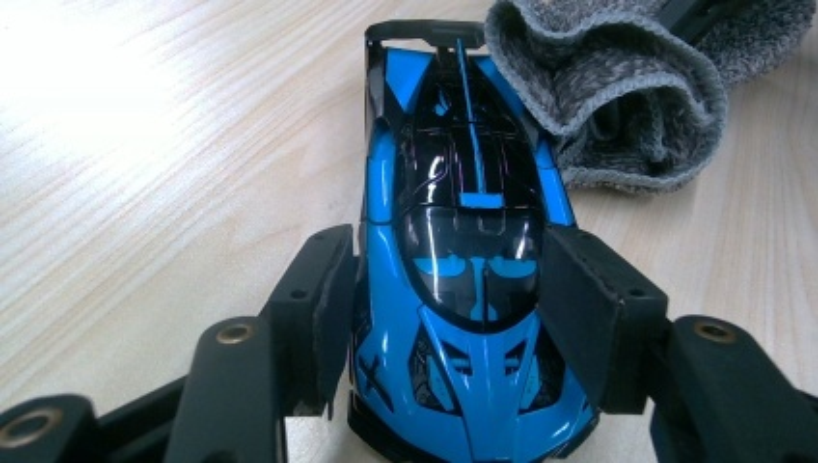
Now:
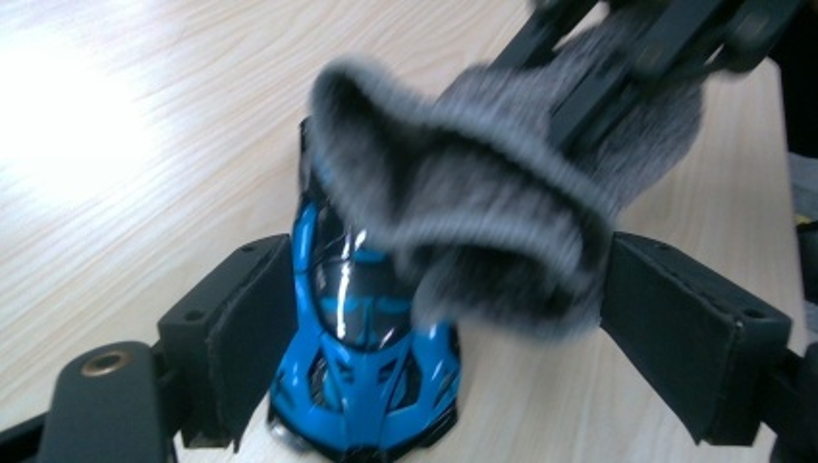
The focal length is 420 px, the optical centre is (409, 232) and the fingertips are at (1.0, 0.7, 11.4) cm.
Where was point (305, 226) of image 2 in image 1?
[383, 164]
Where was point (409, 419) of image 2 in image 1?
[550, 424]
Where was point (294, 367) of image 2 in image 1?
[387, 352]
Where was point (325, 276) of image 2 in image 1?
[416, 231]
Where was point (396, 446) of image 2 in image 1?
[534, 459]
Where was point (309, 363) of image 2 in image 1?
[410, 346]
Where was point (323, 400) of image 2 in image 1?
[430, 396]
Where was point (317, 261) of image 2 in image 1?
[404, 211]
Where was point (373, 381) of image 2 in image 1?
[498, 370]
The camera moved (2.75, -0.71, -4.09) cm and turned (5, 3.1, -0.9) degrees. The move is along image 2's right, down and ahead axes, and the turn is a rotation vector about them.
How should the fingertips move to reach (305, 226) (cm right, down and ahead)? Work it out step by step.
In image 1: (383, 164)
Lens distortion: small
With the camera's turn undone = (383, 164) rotated by (-5, -3.1, 0.9) degrees = (361, 200)
Disparity in x = 361 - 305 = 56 px
Pixels from centre = 361 - 409 = -48 px
Depth = (focal length · move right - pixels from centre · move ahead) / disparity = (420 · 2.75 - (-48) · (-4.09)) / 56 = (1155 - 196.32) / 56 = 958.68 / 56 = 17.1 cm
Right of the camera = (x - centre x) · depth / focal length = (305 - 409) · 17.1 / 420 = -4.2 cm
Down from the camera = (y - centre y) · depth / focal length = (226 - 232) · 17.1 / 420 = -0.2 cm
From the fingertips = (right, down, depth) - fingertips = (-4.2, -0.2, 17.1) - (1.0, 0.7, 11.4) = (-5.2, -0.9, 5.7) cm
Would closing now pinch that exact spot? no
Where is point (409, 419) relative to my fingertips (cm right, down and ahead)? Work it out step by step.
In image 1: (550, 424)
Lens distortion: small
With the camera's turn undone = (550, 424) rotated by (-5, -3.1, 0.9) degrees = (527, 469)
Disparity in x = 527 - 409 = 118 px
Pixels from centre = 527 - 409 = 118 px
Depth = (focal length · move right - pixels from centre · move ahead) / disparity = (420 · 2.75 - 118 · (-4.09)) / 118 = (1155 - (-482.62)) / 118 = 1637.62 / 118 = 13.9 cm
Right of the camera = (x - centre x) · depth / focal length = (409 - 409) · 13.9 / 420 = 0.0 cm
Down from the camera = (y - centre y) · depth / focal length = (419 - 232) · 13.9 / 420 = 6.2 cm
From the fingertips = (right, down, depth) - fingertips = (0.0, 6.2, 13.9) - (1.0, 0.7, 11.4) = (-1.0, 5.5, 2.5) cm
Would closing now pinch that exact spot? no
